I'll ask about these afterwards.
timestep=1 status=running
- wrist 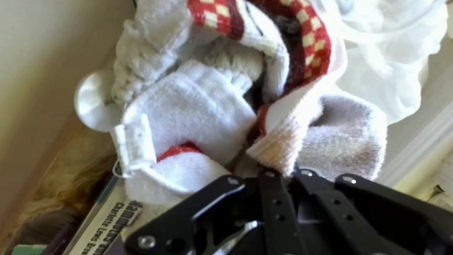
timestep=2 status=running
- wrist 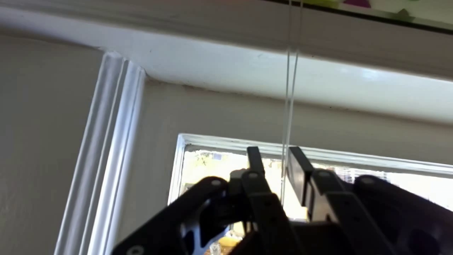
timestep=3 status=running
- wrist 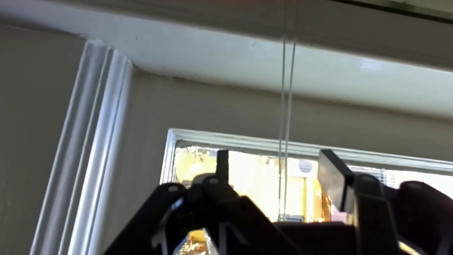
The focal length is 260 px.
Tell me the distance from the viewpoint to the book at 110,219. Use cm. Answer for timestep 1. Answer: 18.7
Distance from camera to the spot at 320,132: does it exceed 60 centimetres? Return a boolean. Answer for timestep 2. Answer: false
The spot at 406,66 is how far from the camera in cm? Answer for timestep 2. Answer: 21.1
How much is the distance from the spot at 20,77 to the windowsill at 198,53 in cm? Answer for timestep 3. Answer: 12.7
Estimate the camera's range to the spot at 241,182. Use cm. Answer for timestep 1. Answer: 12.1
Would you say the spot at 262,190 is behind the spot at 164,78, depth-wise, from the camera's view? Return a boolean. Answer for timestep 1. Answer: false
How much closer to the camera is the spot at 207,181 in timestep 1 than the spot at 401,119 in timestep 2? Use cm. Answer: 16.4
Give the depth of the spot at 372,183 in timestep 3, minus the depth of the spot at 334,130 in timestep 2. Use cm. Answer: -15.9
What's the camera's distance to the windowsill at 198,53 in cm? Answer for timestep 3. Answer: 20.2
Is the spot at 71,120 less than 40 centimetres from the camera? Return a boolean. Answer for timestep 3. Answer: true
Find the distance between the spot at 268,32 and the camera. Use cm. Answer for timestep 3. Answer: 18.1
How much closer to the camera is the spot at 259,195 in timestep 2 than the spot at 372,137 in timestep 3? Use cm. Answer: 16.8
